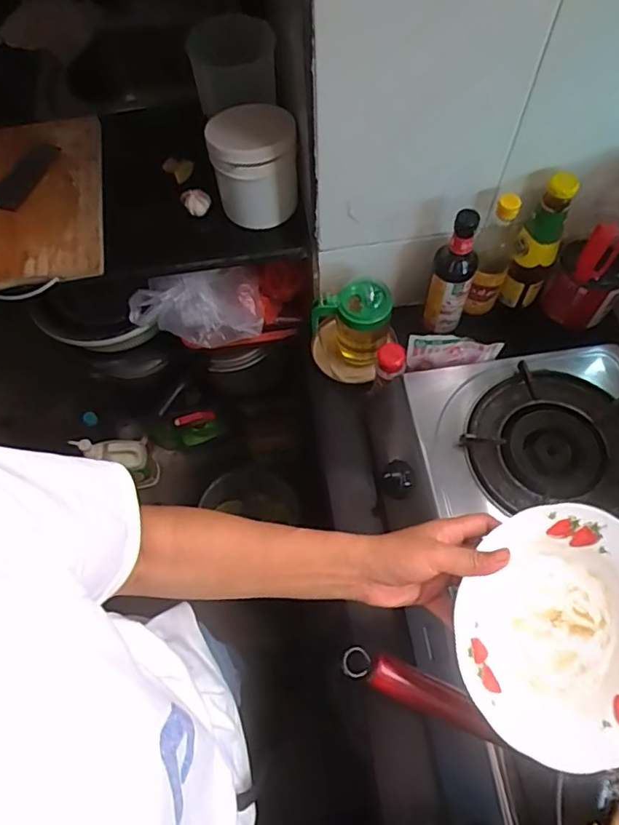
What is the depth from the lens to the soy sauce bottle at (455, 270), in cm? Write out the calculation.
Opposite edges: (469, 208), (437, 334)
True size across the line of sight: about 19.9 cm
Size in pixels = sqrt((469 - 437)^2 + (334 - 208)^2) = 130 px
Focal length: about 560 px
Depth = focal length * true size / size in pixels = 560 * 19.9 / 130 = 85.7 cm
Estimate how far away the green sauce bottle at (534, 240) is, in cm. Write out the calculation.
Opposite edges: (561, 171), (517, 309)
True size across the line of sight: about 21.8 cm
Size in pixels = sqrt((561 - 517)^2 + (309 - 171)^2) = 145 px
Depth = focal length * true size / size in pixels = 560 * 21.8 / 145 = 84.2 cm
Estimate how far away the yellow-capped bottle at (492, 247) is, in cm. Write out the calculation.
Opposite edges: (505, 193), (482, 315)
True size across the line of sight: about 19.0 cm
Size in pixels = sqrt((505 - 482)^2 + (315 - 193)^2) = 124 px
Depth = focal length * true size / size in pixels = 560 * 19.0 / 124 = 85.8 cm
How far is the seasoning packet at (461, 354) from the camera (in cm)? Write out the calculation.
Opposite edges: (406, 351), (503, 347)
True size across the line of sight: about 13.9 cm
Size in pixels = sqrt((503 - 406)^2 + (351 - 347)^2) = 97 px
Depth = focal length * true size / size in pixels = 560 * 13.9 / 97 = 80.2 cm
